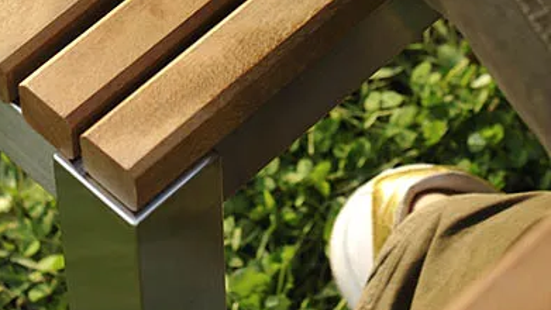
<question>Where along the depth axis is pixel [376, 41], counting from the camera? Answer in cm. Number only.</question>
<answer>130.2</answer>
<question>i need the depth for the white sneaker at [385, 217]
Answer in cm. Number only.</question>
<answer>156.5</answer>
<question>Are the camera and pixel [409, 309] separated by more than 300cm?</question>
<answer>no</answer>
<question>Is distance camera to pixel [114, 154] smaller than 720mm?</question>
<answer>no</answer>
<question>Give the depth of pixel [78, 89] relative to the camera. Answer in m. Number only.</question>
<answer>1.232</answer>
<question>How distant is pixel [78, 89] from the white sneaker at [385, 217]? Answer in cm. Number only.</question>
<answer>38.7</answer>
